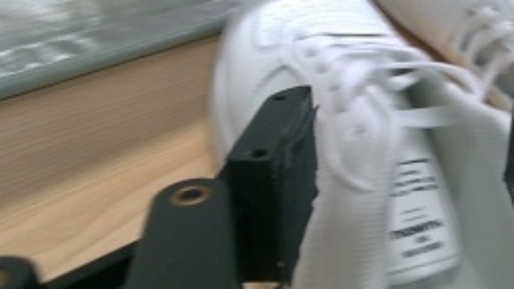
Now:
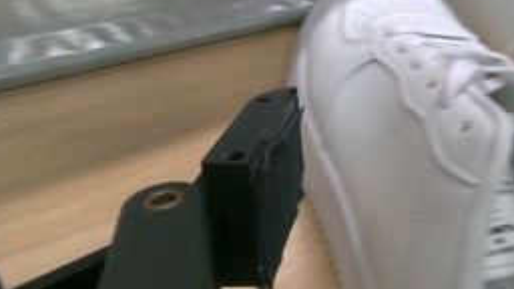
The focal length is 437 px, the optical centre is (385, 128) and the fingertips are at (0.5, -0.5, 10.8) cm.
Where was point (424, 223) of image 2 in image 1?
[326, 233]
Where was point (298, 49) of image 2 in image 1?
[217, 60]
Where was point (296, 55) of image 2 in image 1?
[215, 66]
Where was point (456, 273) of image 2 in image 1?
[354, 284]
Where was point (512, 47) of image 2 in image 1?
[444, 36]
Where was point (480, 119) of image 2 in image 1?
[372, 121]
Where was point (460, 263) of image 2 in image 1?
[357, 273]
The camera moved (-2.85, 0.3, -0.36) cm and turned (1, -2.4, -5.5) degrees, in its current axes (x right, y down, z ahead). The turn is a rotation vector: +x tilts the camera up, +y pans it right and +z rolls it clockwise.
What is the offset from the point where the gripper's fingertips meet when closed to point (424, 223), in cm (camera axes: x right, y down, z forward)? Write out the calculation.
Same point in image 1: (326, 233)
Lens distortion: small
Without the rotation = (326, 233) rotated by (-1, 2.4, 5.5) degrees = (334, 235)
Shift in x = 334 - 424 = -90 px
Pixels from centre = 334 - 385 = -51 px
Depth = (focal length * move right - pixels from centre * move ahead) / shift = (437 * (-2.85) - (-51) * (-0.36)) / (-90) = (-1245.45 - 18.36) / (-90) = -1263.81 / (-90) = 14.0 cm
Right of the camera = (x - centre x) * depth / focal length = (424 - 385) * 14.0 / 437 = 1.2 cm
Down from the camera = (y - centre y) * depth / focal length = (223 - 128) * 14.0 / 437 = 3.0 cm
Offset = (right, down, depth) - fingertips = (1.2, 3.0, 14.0) - (0.5, -0.5, 10.8) = (0.7, 3.5, 3.2) cm
Between the fingers? no
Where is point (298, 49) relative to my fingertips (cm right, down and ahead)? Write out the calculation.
Same point in image 1: (217, 60)
Lens distortion: small
Without the rotation = (217, 60) rotated by (-1, 2.4, 5.5) degrees = (245, 54)
Shift in x = 245 - 298 = -53 px
Pixels from centre = 245 - 385 = -140 px
Depth = (focal length * move right - pixels from centre * move ahead) / shift = (437 * (-2.85) - (-140) * (-0.36)) / (-53) = (-1245.45 - 50.4) / (-53) = -1295.85 / (-53) = 24.4 cm
Right of the camera = (x - centre x) * depth / focal length = (298 - 385) * 24.4 / 437 = -4.9 cm
Down from the camera = (y - centre y) * depth / focal length = (49 - 128) * 24.4 / 437 = -4.4 cm
Offset = (right, down, depth) - fingertips = (-4.9, -4.4, 24.4) - (0.5, -0.5, 10.8) = (-5.4, -3.9, 13.6) cm
Between the fingers? no
